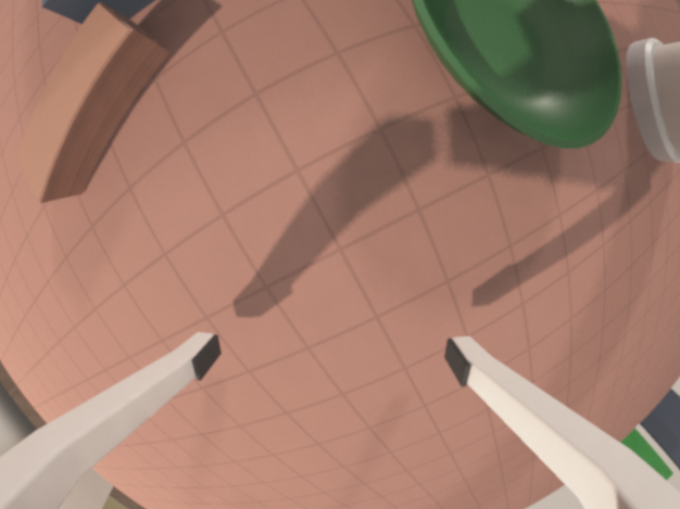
the block at <86, 102> depth from viewpoint: 6 centimetres
camera range to pixel <555, 361>: 14 centimetres
depth at the bowl at <529, 60>: 9 centimetres
